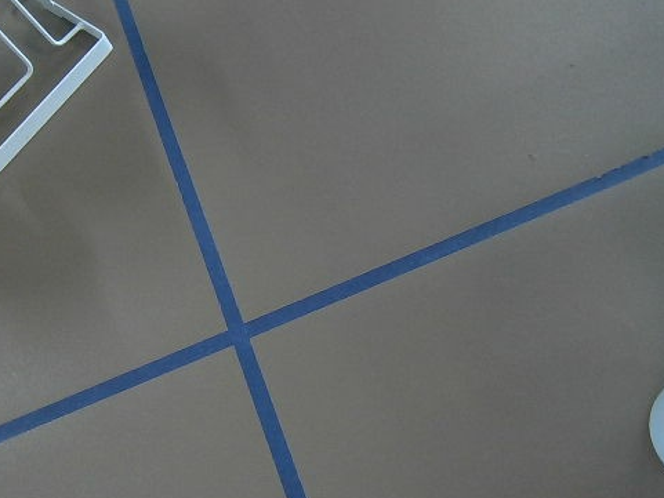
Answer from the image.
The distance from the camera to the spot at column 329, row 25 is 45 cm.
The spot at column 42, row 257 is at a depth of 41 cm.
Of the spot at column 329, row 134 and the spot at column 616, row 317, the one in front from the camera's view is the spot at column 616, row 317.
